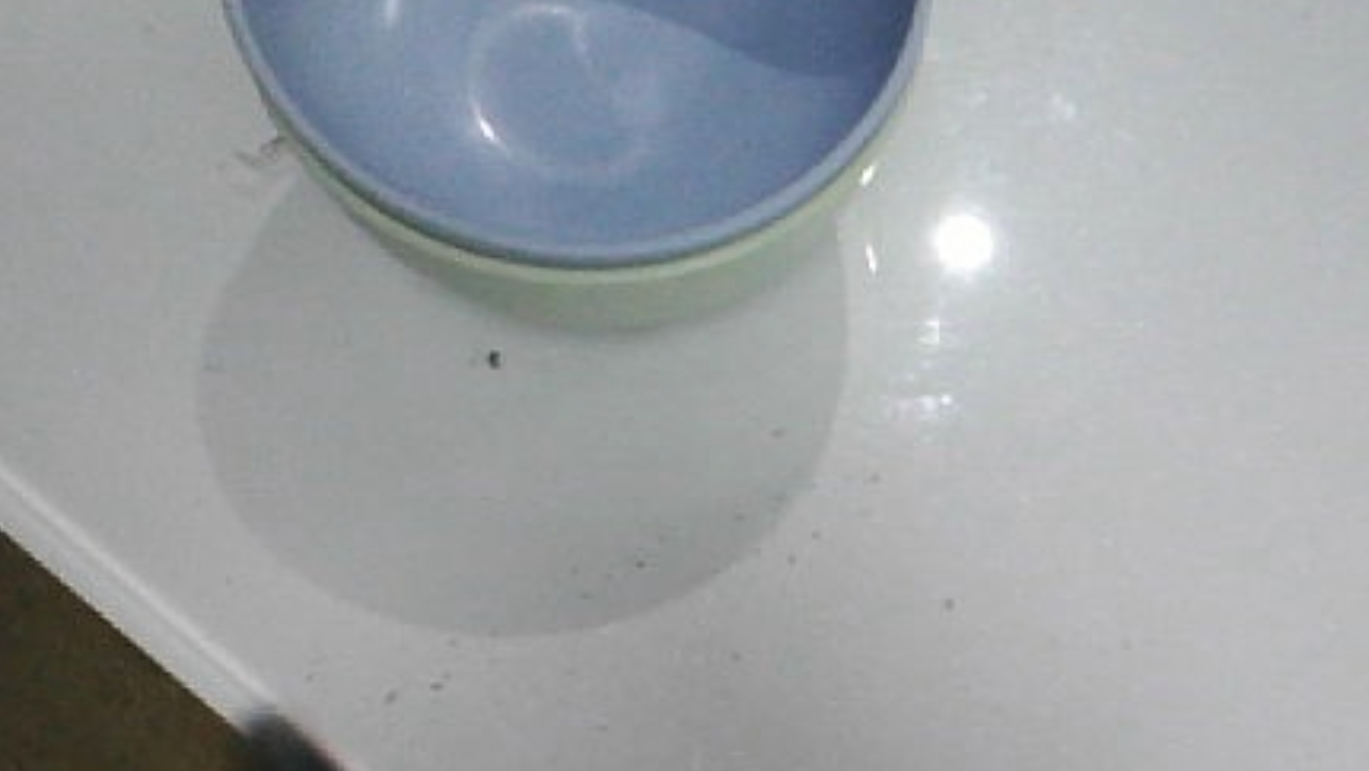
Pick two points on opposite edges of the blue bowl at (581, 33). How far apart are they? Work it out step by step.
Physical size: about 12.7 cm
Edges: (237, 38), (918, 38)
Size in the image = 918 - 237 = 681 px
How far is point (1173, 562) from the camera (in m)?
0.339
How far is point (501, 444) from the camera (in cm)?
34.0
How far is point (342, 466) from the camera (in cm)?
33.6
